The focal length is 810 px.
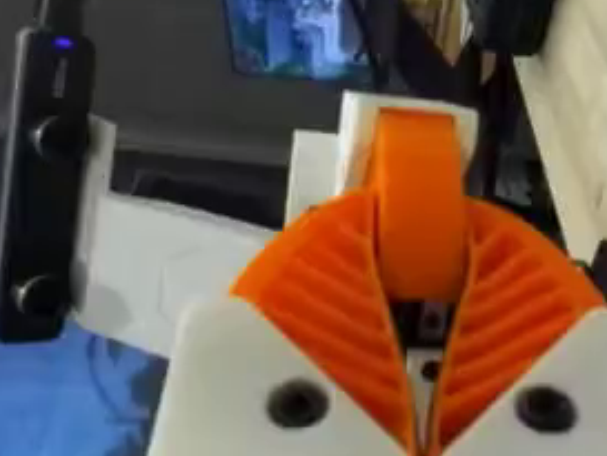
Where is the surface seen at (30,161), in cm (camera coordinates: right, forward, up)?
(-10.7, 33.6, 2.7)

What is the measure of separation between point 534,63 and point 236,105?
6.288 ft

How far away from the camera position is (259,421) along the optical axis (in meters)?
0.142

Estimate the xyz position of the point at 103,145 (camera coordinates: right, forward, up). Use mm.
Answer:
(-81, 343, 34)

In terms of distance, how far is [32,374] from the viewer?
95.67 inches

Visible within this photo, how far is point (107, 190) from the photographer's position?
13.39 inches

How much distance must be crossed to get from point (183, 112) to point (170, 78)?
0.112m

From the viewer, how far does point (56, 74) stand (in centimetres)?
33.7

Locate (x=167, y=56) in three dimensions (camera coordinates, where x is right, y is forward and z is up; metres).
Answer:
(-0.413, 2.551, 0.530)

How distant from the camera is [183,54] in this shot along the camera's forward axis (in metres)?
2.544

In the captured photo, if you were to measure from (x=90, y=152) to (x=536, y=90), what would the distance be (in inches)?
19.32

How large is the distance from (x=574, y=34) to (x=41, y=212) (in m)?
0.452

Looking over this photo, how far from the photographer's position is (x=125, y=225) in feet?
1.092

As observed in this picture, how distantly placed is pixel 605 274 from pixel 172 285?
10.63 inches

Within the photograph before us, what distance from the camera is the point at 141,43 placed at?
2.542 meters

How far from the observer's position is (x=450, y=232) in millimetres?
179

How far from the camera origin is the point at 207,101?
8.511 feet
